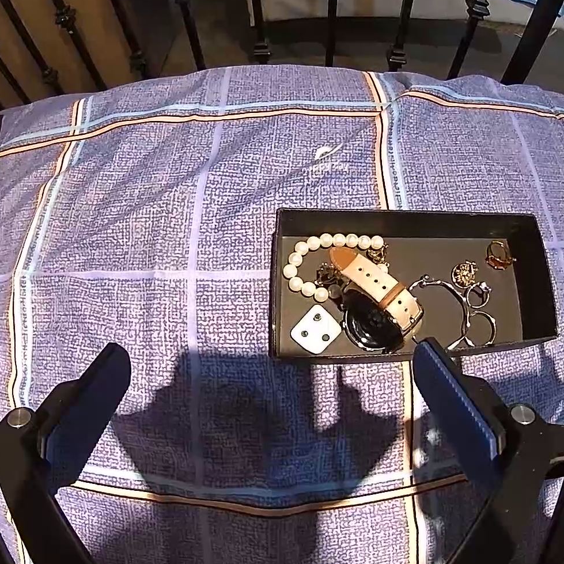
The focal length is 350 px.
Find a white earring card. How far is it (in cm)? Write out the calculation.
Position in the image: (316, 329)
Endpoints: (301, 346), (331, 315)
Apparent span = √((331 - 301)² + (346 - 315)²) = 43 px
True span ≈ 2.9 cm
Depth = focal length · true span / apparent span = 350 · 2.9 / 43 = 23.6 cm
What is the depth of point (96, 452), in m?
0.20
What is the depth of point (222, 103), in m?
0.32
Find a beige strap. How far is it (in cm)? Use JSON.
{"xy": [379, 300], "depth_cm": 18.3}
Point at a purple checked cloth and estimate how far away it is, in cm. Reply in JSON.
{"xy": [169, 228], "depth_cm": 26.6}
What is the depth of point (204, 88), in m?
0.33
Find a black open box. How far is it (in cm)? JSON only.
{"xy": [539, 268], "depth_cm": 20.9}
